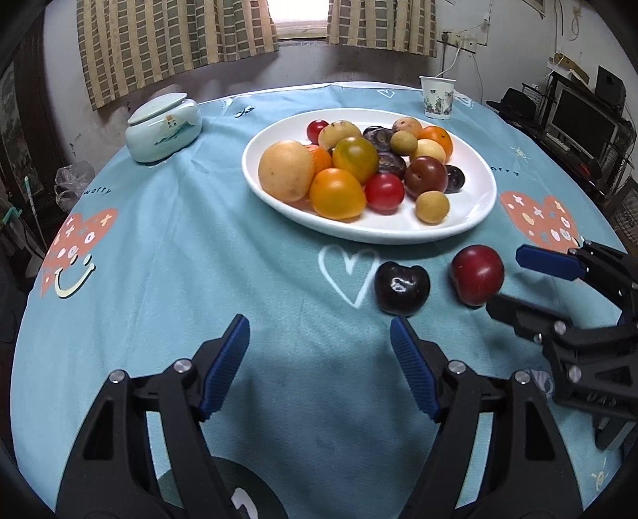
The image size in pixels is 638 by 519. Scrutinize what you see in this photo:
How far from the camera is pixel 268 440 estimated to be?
0.098 meters

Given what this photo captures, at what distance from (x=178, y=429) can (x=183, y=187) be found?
251mm

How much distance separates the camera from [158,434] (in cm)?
9.0

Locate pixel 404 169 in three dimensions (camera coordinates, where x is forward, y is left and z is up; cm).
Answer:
(20.5, -7.8, 7.6)

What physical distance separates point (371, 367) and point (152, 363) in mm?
137

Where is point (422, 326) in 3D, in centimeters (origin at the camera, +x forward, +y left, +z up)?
(13.9, -6.5, -4.6)

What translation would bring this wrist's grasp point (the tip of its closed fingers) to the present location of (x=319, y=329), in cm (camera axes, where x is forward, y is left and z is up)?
(0.9, 0.0, -1.0)

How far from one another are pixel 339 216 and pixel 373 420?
136 millimetres

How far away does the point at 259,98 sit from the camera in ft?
1.458

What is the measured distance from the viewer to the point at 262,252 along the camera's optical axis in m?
0.175

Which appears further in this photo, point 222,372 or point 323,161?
point 323,161

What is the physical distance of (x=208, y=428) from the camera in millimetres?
99

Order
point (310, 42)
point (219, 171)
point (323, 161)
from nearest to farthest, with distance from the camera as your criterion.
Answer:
point (323, 161)
point (219, 171)
point (310, 42)

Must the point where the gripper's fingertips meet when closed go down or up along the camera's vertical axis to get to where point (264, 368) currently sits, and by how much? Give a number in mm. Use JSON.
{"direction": "down", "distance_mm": 30}

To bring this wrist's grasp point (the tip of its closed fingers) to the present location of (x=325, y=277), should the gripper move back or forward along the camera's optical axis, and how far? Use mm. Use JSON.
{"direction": "forward", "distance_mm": 34}

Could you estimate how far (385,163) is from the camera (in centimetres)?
20.8

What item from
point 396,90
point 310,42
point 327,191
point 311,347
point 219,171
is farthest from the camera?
point 310,42

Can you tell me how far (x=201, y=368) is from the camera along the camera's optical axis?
7.4 cm

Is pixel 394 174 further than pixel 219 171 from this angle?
No

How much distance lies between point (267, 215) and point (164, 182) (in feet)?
0.529

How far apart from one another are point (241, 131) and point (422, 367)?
1.193ft

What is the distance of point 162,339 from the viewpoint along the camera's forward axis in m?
0.131

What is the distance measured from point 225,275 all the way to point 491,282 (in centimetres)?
17.8

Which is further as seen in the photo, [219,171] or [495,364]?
[219,171]

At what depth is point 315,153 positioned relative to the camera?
0.620ft

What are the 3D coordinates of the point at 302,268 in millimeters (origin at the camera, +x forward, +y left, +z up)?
(168, 12, -10)

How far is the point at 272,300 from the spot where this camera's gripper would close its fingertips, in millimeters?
36
